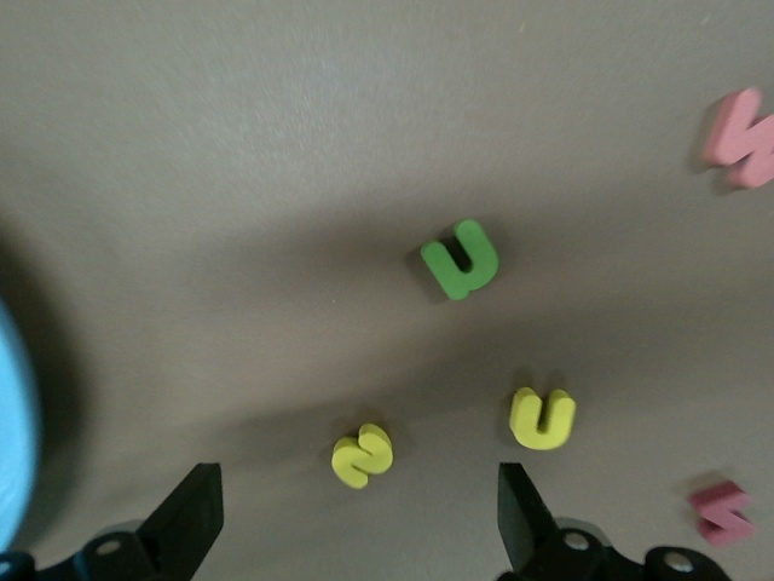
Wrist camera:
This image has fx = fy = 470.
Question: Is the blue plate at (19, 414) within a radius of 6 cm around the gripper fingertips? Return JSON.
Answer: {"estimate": false}

